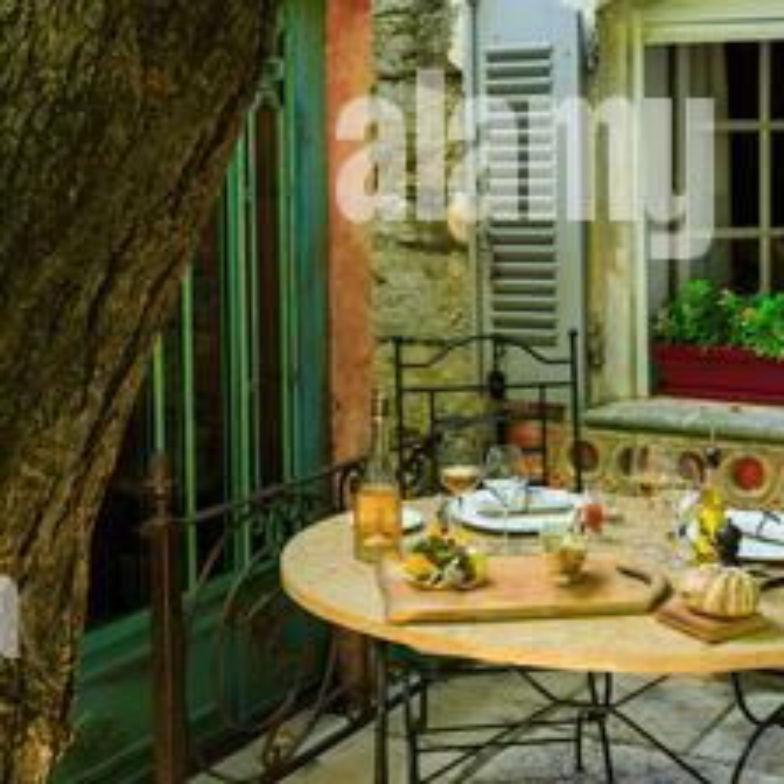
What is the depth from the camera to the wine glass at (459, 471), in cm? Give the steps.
Edge pixels: (449, 426), (449, 519)
True size across the line of sight ≈ 33.2 cm
Size in pixels = 519 - 426 = 93 px
Focal length ≈ 1540 px
Distance = focal length · true size / size in pixels = 1540 · 33.2 / 93 = 549.8 cm
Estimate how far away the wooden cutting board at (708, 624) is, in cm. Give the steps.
Edge pixels: (657, 611), (765, 630)
True size across the line of sight ≈ 22.3 cm
Size in pixels = √((765 - 657)² + (630 - 611)²) = 110 px
Distance = focal length · true size / size in pixels = 1540 · 22.3 / 110 = 312.2 cm
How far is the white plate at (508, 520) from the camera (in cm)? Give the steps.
Edge pixels: (450, 511), (576, 511)
True size across the line of sight ≈ 31.8 cm
Size in pixels = 576 - 450 = 126 px
Distance = focal length · true size / size in pixels = 1540 · 31.8 / 126 = 388.7 cm
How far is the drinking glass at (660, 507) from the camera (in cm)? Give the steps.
Edge pixels: (649, 444), (682, 554)
True size across the line of sight ≈ 27.3 cm
Size in pixels = √((682 - 649)² + (554 - 444)²) = 115 px
Distance = focal length · true size / size in pixels = 1540 · 27.3 / 115 = 365.6 cm
